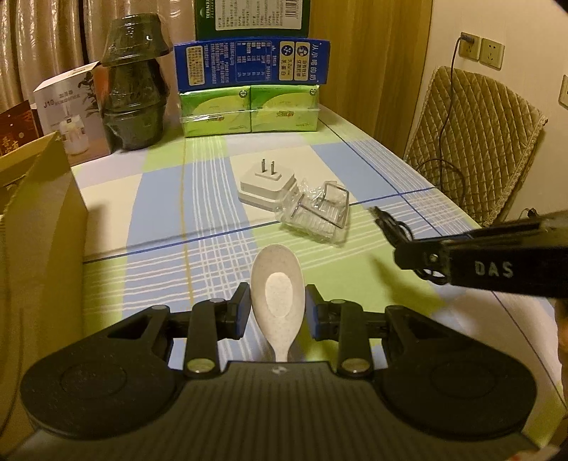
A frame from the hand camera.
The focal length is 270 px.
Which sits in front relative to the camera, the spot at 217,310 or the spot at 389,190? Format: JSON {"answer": "spot at 217,310"}
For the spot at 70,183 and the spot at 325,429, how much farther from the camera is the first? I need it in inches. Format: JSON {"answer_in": 8.2}
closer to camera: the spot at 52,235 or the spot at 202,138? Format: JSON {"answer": "spot at 52,235"}
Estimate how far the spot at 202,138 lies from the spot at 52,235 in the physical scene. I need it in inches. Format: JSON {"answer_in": 14.0}
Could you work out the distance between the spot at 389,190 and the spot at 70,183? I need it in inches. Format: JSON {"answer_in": 17.2}
